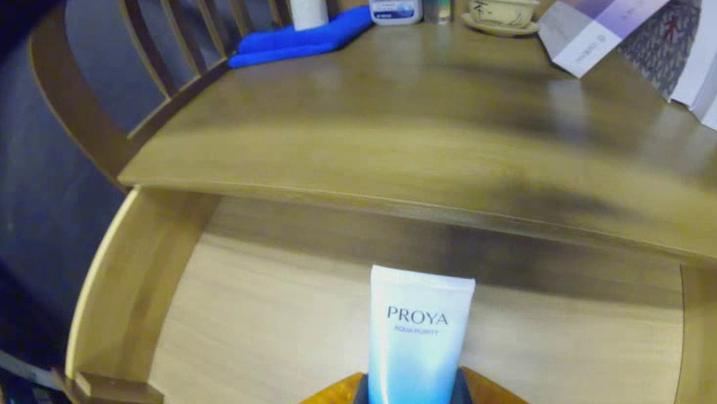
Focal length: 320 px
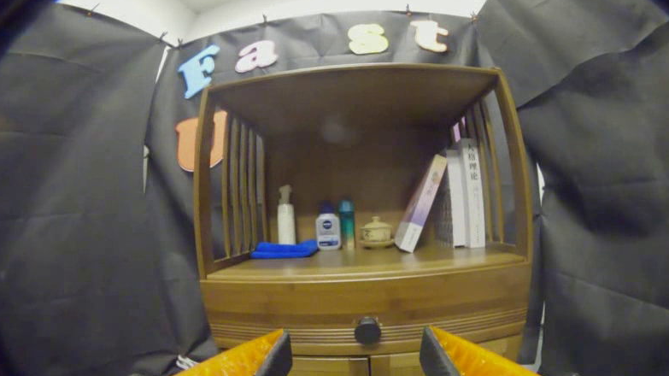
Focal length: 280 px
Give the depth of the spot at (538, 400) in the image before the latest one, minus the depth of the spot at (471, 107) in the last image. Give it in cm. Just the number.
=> -42.1
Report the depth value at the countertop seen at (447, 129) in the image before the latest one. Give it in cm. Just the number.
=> 16.3
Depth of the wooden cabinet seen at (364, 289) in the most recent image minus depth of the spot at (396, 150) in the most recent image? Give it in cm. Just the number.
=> -39.0
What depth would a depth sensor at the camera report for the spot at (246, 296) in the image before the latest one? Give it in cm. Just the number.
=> 25.3
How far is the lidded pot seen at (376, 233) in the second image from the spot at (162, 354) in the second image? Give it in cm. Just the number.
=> 121.4
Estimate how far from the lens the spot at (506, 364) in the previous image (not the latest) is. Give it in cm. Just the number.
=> 16.9
